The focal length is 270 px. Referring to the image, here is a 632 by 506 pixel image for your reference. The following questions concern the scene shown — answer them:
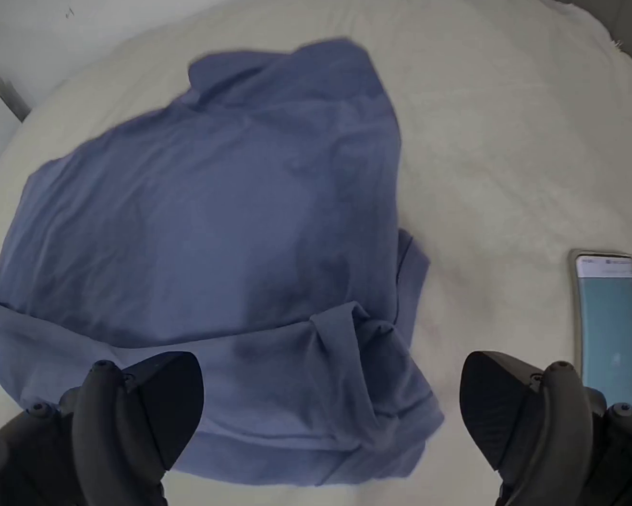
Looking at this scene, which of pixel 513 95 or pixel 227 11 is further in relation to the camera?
pixel 227 11

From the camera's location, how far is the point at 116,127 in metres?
0.295

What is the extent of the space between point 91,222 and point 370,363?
30.6 centimetres

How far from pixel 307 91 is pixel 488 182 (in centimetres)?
17.1

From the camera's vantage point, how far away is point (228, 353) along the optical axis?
0.188 metres

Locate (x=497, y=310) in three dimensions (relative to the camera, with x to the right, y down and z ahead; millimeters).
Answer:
(112, 38, 144)

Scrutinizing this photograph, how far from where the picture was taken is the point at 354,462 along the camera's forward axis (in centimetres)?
14.7

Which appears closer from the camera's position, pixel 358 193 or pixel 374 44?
pixel 358 193

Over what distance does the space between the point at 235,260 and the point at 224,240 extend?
0.019m

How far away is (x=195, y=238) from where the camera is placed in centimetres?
19.9

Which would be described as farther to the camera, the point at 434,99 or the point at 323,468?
the point at 434,99

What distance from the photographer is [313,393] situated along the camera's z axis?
16.8 centimetres

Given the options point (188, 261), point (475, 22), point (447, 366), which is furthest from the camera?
point (475, 22)

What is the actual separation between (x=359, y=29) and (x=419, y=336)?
0.379 metres

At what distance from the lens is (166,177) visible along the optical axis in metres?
0.230

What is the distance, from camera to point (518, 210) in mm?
161

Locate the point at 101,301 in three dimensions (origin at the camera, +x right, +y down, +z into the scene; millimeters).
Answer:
(-193, 47, 195)

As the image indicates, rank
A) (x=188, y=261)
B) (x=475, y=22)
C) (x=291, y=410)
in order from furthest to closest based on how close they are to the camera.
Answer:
1. (x=475, y=22)
2. (x=188, y=261)
3. (x=291, y=410)

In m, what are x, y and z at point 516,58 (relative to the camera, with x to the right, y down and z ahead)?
(0.250, -0.238, 0.217)

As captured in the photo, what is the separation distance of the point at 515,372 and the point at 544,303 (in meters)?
0.104

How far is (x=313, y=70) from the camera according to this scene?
0.697 ft

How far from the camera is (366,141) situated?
18.2cm

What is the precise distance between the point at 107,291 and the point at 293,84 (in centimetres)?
25.2
